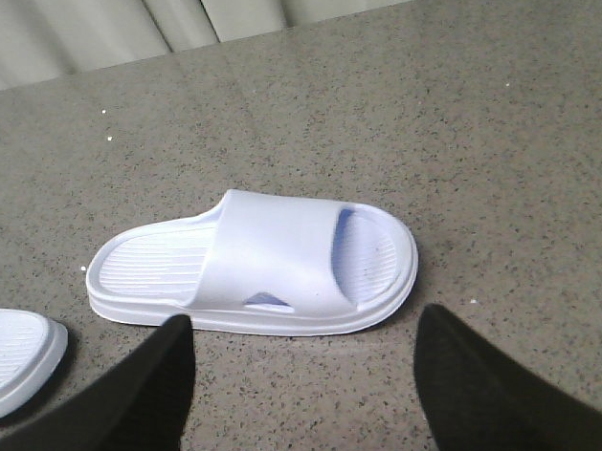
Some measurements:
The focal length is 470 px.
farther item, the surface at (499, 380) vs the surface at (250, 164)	the surface at (250, 164)
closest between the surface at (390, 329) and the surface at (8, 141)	the surface at (390, 329)
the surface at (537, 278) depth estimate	10.8 in
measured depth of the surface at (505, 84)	15.7 in
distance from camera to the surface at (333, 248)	11.3 in
